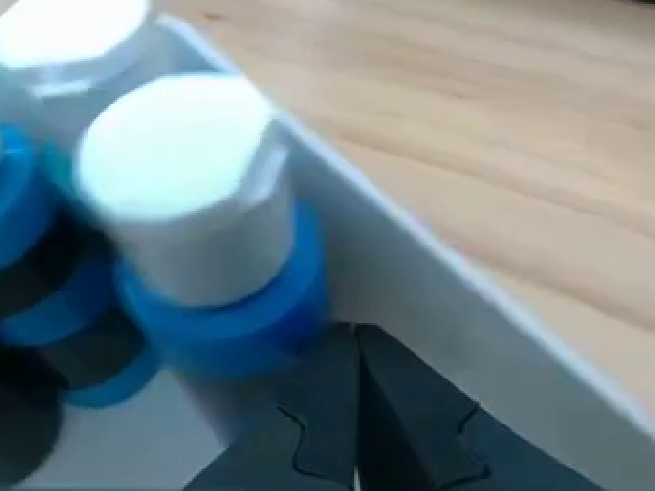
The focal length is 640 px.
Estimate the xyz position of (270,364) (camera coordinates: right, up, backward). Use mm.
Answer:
(-9, -18, -96)

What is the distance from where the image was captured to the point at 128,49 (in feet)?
0.33

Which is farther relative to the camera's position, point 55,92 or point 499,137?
point 499,137

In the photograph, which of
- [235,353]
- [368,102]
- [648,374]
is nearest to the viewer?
[235,353]

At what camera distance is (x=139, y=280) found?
93 mm

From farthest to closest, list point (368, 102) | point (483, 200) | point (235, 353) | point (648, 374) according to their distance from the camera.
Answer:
point (368, 102), point (483, 200), point (648, 374), point (235, 353)

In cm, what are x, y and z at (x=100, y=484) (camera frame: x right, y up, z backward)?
(-5.6, -5.9, -15.0)

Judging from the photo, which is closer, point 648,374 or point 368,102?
point 648,374

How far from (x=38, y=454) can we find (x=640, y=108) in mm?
211

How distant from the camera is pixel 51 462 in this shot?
6.07 inches

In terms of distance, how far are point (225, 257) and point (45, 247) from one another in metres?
0.05

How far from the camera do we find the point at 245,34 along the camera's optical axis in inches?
10.61

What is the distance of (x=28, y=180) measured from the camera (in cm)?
11.2

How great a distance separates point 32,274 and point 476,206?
133 mm

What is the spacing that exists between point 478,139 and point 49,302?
5.84 inches

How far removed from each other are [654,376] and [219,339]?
125mm

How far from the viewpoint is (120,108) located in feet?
0.29

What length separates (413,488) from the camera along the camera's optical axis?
0.217 ft

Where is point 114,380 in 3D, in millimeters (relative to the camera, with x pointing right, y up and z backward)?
(-53, -33, -152)

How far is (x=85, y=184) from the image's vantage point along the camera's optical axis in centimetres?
8.2

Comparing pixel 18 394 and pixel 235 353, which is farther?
pixel 18 394

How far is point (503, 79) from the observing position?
23.3 cm
